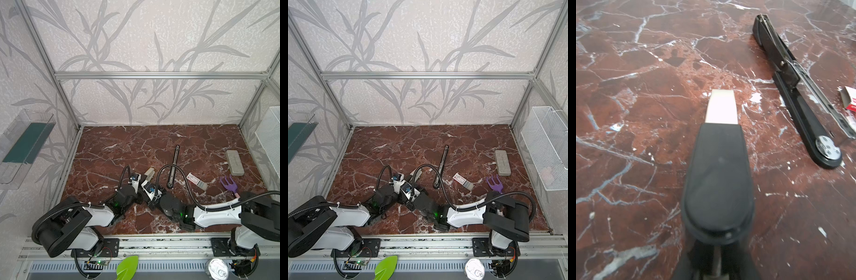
- the cream-and-black stapler at <803, 116> camera depth (cm): 20
- camera depth of the spot at <650, 109> (cm): 18
- range offset the spot at <758, 158> behind the spot at <776, 254> (cm): 4
- measured distance the cream-and-black stapler at <803, 116> to the spot at <623, 232> (cm): 22
